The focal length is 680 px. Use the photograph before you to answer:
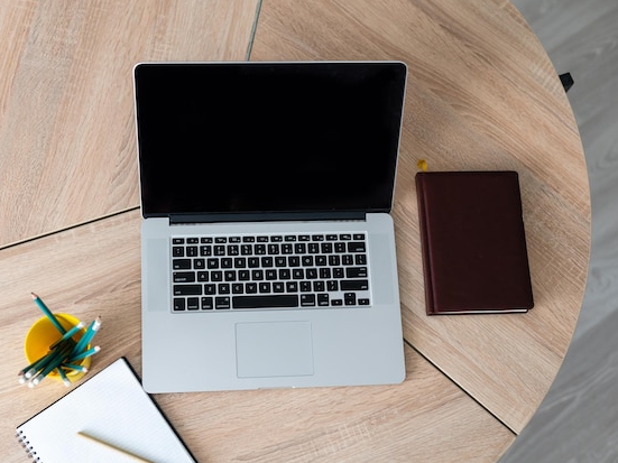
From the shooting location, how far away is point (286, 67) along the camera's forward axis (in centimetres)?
103

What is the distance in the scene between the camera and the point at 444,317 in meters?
1.14

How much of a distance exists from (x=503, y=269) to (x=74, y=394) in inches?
28.0

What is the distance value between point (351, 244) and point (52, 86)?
1.89 ft

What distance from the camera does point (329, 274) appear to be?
1.12 metres

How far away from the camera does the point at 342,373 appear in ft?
3.56

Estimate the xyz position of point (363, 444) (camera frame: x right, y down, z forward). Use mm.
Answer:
(86, 334, 1073)

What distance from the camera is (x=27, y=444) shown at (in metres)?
1.03

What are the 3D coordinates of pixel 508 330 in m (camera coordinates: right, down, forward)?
(0.33, 0.16, 1.14)

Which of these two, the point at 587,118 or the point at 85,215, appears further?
the point at 587,118

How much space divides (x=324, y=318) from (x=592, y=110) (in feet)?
4.27

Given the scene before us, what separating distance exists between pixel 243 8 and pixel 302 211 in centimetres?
39

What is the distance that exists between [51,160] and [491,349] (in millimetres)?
796

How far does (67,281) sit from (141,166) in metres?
0.23

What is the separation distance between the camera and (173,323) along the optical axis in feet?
3.55

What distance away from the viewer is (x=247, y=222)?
1.12 m

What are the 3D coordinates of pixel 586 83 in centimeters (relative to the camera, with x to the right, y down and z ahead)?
(81, -43, 201)

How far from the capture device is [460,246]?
1.13 m

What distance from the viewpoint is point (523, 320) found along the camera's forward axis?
1.14m

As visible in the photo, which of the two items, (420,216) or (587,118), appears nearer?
(420,216)

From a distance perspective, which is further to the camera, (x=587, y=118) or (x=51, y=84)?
(x=587, y=118)
